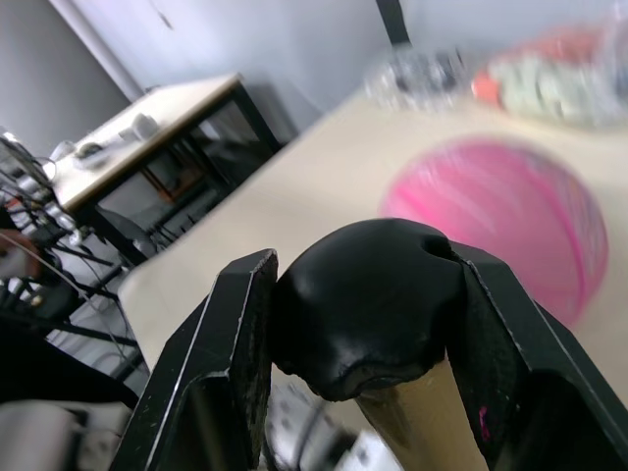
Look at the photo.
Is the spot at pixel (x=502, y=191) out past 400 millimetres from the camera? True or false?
false

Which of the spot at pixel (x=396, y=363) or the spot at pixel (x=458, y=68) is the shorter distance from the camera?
the spot at pixel (x=396, y=363)

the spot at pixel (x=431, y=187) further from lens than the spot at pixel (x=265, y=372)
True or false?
true

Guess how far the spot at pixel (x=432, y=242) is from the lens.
89 millimetres

